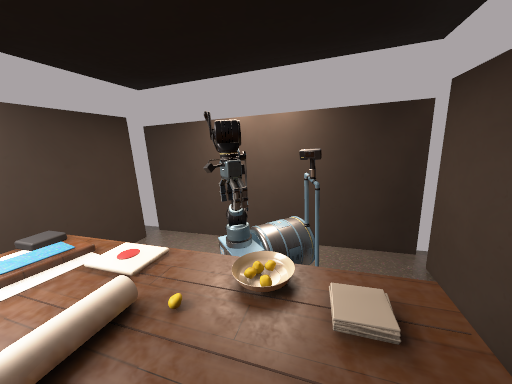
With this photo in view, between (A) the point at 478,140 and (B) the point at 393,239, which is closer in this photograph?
(A) the point at 478,140

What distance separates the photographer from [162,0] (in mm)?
1328

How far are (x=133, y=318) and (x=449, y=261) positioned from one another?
90.66 inches

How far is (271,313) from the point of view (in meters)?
0.692

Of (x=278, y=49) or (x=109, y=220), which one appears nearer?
(x=278, y=49)

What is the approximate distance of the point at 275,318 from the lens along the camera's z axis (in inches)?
26.43

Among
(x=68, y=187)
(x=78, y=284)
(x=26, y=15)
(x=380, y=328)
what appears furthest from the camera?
(x=68, y=187)

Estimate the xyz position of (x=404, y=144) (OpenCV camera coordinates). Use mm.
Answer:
(1581, -506, 2231)

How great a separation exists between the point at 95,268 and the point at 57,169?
1.885 meters

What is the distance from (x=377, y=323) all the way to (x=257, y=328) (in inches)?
13.39

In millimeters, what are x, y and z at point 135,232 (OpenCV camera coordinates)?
(-1799, 604, 3128)

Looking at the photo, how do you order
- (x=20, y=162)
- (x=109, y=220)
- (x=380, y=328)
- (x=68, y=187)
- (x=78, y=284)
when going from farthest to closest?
(x=109, y=220) → (x=68, y=187) → (x=20, y=162) → (x=78, y=284) → (x=380, y=328)

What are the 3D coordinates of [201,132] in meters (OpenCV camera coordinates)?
(-0.765, -0.835, 2.940)

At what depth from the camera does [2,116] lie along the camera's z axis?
1.820 metres

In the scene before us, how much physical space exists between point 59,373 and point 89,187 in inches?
99.27

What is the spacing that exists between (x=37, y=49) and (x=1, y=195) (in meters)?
1.323

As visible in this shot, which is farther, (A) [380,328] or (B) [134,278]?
(B) [134,278]

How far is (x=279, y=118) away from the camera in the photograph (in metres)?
2.571

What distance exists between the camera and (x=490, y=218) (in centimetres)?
133.7

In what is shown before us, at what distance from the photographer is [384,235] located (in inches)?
98.06

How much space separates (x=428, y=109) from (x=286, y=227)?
1.906 metres

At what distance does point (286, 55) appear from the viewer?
7.357 feet

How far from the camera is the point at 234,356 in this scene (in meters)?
0.556
